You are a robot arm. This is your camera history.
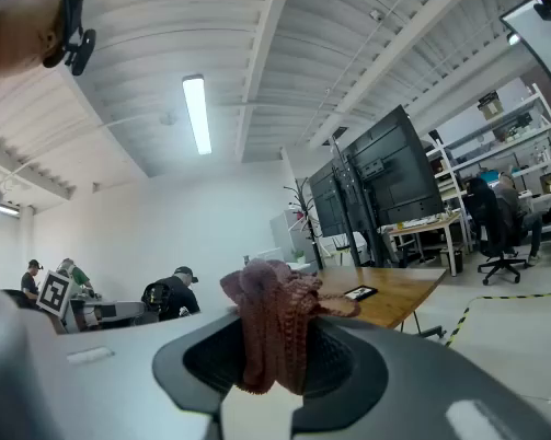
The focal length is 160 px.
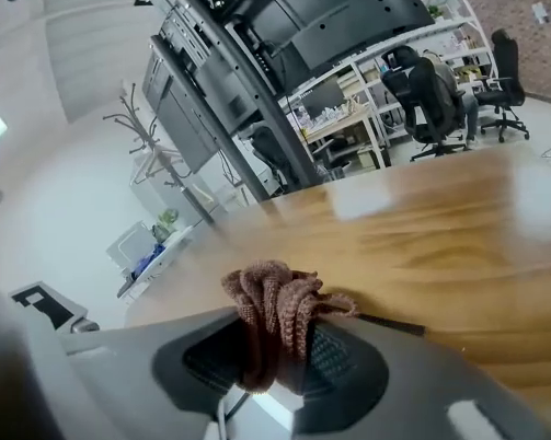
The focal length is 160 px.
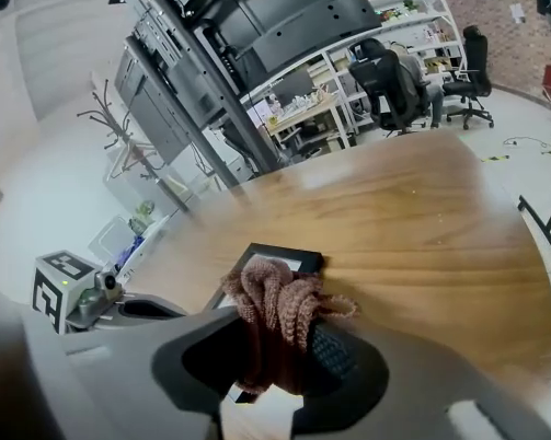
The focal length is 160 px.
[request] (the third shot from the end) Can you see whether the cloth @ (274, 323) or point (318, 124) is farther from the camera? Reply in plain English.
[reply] Probably point (318, 124).
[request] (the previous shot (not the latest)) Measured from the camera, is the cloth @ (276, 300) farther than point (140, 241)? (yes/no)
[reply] No.
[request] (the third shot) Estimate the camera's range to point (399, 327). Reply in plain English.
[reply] Estimated at 0.09 m.
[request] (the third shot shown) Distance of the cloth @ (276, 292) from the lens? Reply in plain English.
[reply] 0.08 m from the camera.
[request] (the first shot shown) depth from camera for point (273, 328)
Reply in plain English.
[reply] Its depth is about 0.09 m.
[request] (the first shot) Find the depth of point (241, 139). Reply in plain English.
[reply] 2.40 m, roughly.
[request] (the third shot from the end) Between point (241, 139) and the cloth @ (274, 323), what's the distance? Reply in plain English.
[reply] ~2.71 m
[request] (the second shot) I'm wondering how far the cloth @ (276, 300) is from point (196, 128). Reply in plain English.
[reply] About 0.83 m apart.
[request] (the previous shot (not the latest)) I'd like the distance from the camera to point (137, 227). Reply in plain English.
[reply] The depth is 0.93 m.
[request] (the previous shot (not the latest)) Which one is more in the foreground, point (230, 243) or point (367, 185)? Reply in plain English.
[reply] Point (367, 185) is the nearer one.
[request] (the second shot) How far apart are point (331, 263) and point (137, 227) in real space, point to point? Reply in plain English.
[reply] 1.24 m
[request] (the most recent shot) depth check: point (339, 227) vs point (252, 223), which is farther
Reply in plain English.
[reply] Point (252, 223) is deeper.
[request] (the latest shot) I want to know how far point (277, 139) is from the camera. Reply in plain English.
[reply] 2.35 m, roughly.
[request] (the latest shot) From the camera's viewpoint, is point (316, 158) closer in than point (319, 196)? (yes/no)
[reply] No.
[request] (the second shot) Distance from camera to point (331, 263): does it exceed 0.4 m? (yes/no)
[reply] No.
